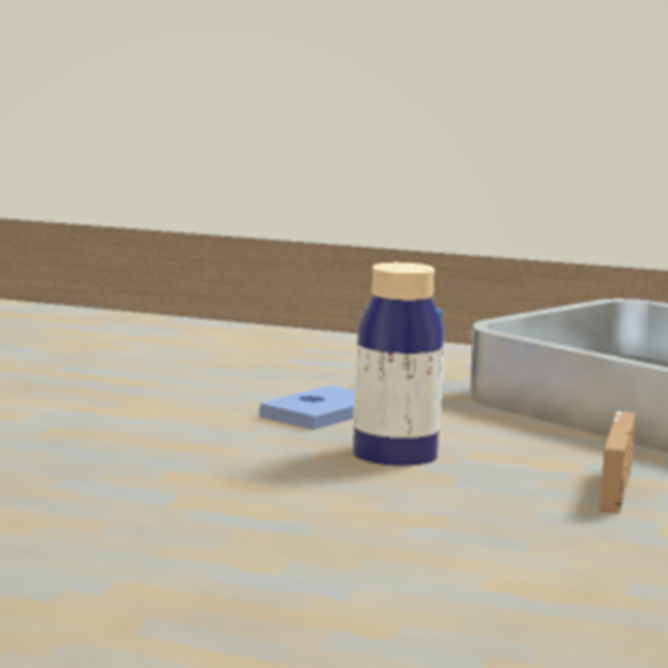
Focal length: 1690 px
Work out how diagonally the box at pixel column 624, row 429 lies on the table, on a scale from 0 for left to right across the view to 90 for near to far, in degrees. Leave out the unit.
76
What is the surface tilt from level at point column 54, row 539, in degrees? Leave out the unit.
0
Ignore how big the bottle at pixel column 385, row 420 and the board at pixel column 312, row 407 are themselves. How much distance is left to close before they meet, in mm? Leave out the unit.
37
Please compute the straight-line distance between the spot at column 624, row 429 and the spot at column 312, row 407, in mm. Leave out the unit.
184
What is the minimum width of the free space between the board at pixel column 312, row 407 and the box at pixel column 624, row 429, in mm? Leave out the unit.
150
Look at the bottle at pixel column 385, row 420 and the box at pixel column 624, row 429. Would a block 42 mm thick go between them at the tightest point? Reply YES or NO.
YES
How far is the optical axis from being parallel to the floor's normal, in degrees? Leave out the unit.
78
